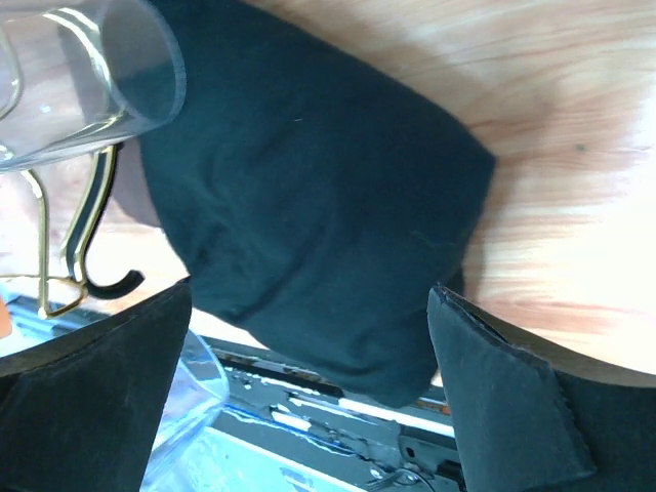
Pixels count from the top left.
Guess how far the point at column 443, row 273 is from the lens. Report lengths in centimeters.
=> Its depth is about 17.4 cm.
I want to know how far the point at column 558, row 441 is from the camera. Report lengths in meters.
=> Close to 0.068 m.
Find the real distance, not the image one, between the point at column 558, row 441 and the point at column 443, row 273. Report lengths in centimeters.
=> Straight line: 10.9 cm.
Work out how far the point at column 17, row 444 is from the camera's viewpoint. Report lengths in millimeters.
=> The camera is 67 mm from the point at column 17, row 444.
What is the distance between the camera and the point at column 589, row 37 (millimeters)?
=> About 141 mm.
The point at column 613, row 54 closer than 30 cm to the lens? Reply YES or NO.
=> YES
